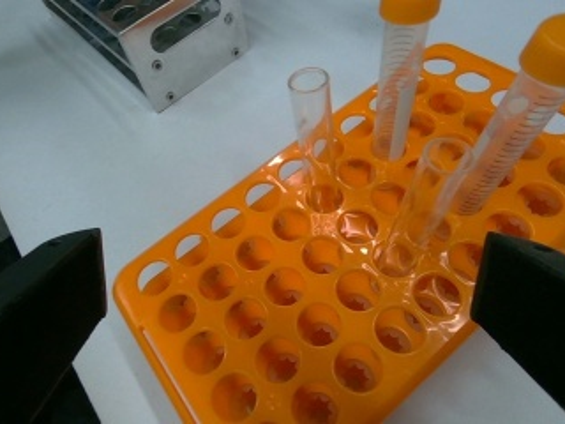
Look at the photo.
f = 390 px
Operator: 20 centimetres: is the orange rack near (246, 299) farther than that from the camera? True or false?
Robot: false
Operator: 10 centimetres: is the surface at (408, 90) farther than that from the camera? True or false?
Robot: true
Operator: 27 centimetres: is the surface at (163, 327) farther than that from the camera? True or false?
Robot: false
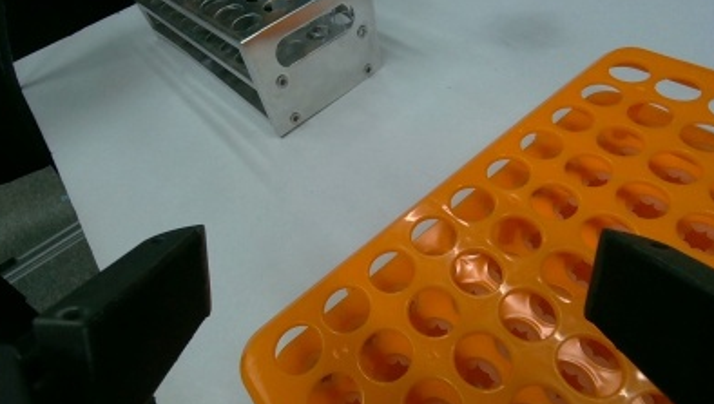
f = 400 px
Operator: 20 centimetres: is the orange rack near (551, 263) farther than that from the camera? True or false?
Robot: false
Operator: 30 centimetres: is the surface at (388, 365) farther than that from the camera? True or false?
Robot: false
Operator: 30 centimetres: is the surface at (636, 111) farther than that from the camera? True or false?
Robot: false
